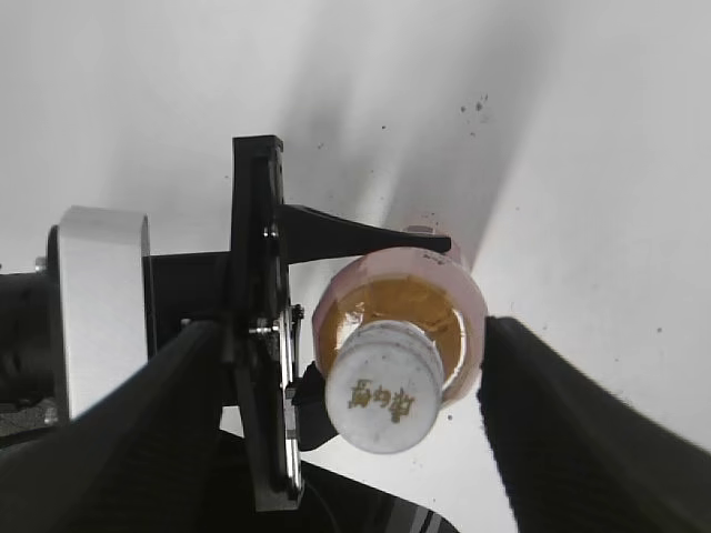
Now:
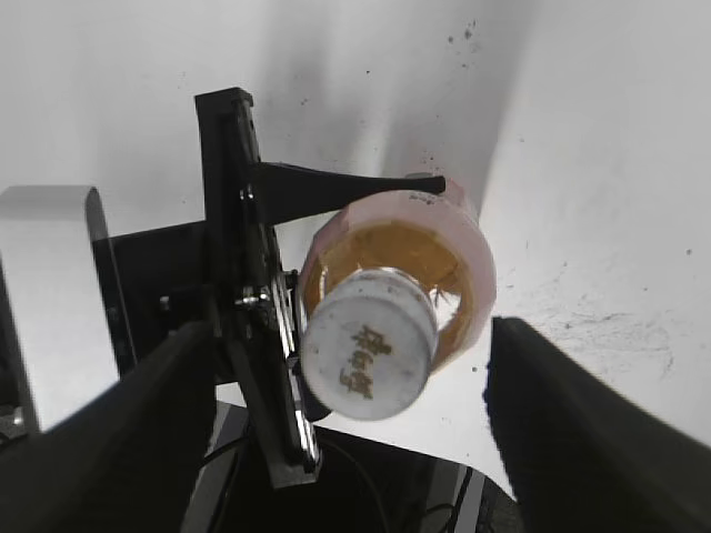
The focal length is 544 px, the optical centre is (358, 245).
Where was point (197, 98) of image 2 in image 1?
[235, 139]
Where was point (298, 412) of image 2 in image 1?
[289, 440]
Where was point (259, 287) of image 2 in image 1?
[272, 319]
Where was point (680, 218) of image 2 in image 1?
[654, 297]
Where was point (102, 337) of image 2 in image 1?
[140, 351]
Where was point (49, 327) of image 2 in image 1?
[94, 337]
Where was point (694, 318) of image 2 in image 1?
[659, 391]
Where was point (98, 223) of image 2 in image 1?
[144, 246]
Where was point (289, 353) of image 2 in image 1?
[287, 384]
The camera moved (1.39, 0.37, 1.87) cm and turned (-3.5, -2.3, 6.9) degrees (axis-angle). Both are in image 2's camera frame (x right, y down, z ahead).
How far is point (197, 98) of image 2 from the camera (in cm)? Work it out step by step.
In image 1: (235, 139)
Lens distortion: small
Without the rotation = (235, 139) rotated by (3.5, 2.3, -6.9) degrees = (242, 120)
Shift in x = 242 - 197 = 45 px
Pixels from centre = 242 - 358 = -116 px
Depth = (focal length × move right - pixels from centre × move ahead) / shift = (544 × 1.39 - (-116) × 1.87) / 45 = (756.16 - (-216.92)) / 45 = 973.08 / 45 = 21.6 cm
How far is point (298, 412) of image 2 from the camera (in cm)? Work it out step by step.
In image 1: (289, 440)
Lens distortion: small
Without the rotation = (289, 440) rotated by (3.5, 2.3, -6.9) degrees = (334, 408)
Shift in x = 334 - 298 = 36 px
Pixels from centre = 334 - 358 = -24 px
Depth = (focal length × move right - pixels from centre × move ahead) / shift = (544 × 1.39 - (-24) × 1.87) / 36 = (756.16 - (-44.88)) / 36 = 801.04 / 36 = 22.3 cm
